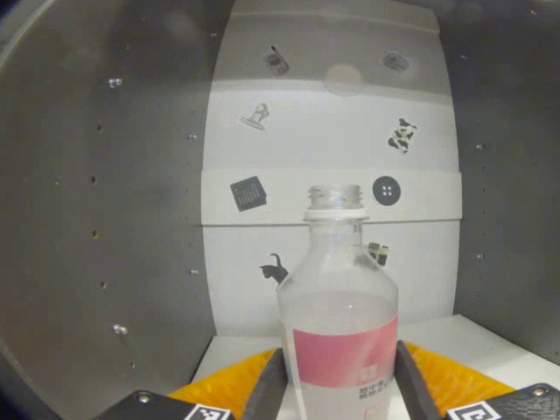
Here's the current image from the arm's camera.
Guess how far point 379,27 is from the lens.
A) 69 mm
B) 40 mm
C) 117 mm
C) 117 mm

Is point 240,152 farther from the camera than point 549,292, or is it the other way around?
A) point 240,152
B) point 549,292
A) point 240,152

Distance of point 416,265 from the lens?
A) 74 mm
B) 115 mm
B) 115 mm

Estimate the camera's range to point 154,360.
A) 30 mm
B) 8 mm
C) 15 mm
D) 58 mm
D) 58 mm

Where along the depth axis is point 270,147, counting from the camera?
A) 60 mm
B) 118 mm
B) 118 mm

